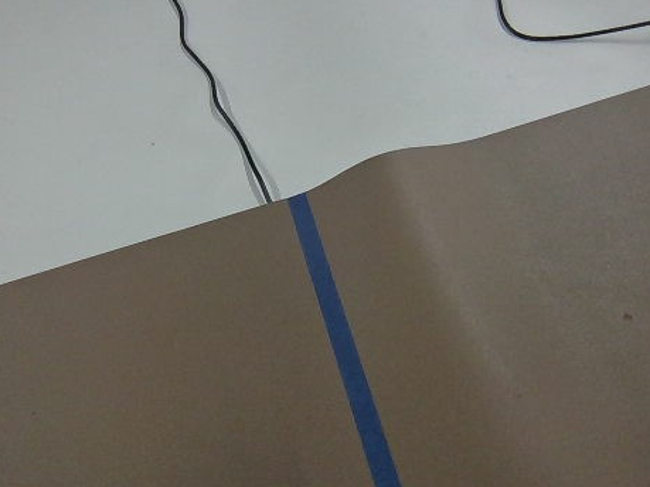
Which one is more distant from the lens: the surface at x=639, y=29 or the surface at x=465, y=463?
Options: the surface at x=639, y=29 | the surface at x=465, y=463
the surface at x=639, y=29

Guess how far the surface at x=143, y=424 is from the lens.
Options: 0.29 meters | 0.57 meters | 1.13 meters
0.29 meters

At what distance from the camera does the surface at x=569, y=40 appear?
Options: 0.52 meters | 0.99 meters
0.52 meters

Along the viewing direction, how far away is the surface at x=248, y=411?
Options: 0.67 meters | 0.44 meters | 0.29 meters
0.29 meters

